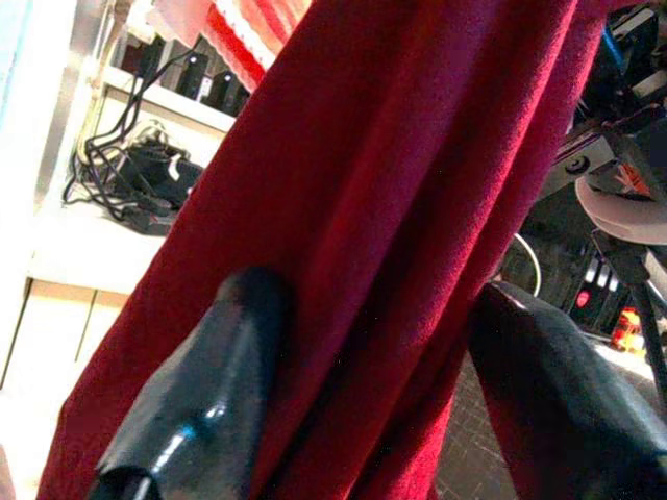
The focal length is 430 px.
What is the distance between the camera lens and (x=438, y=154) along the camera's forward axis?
82 millimetres

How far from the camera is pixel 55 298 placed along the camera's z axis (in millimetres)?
459

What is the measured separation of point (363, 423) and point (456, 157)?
5.4 centimetres

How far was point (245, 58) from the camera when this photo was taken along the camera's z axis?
0.35 m

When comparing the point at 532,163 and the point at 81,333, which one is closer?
the point at 532,163

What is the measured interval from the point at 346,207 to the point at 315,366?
0.101 feet

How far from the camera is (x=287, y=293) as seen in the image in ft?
0.28

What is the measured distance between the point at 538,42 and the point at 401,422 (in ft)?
0.26

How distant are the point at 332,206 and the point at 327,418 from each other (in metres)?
0.04

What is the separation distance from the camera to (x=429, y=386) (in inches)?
3.56

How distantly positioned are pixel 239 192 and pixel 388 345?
0.171 feet

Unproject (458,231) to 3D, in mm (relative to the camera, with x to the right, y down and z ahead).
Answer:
(22, -3, 79)

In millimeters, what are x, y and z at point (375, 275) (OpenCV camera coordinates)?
(7, 5, 82)

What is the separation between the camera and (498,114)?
0.251ft

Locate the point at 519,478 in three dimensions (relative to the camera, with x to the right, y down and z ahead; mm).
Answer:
(31, 39, 72)

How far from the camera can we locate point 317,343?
7.9cm

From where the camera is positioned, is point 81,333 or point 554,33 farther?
point 81,333

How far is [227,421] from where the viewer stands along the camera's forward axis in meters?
0.06

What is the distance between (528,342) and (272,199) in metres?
0.06

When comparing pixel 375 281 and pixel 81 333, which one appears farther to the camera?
pixel 81 333

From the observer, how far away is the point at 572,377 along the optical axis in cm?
6.3
